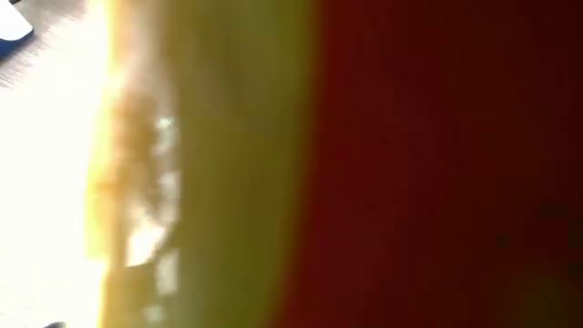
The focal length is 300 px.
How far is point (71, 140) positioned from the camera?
0.252 m

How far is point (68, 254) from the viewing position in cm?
20.9
